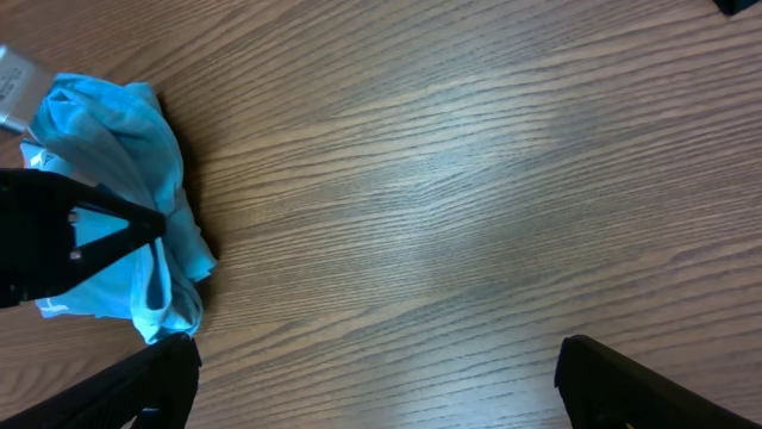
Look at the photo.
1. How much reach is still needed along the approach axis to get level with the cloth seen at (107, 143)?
221 mm
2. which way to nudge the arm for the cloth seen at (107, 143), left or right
left
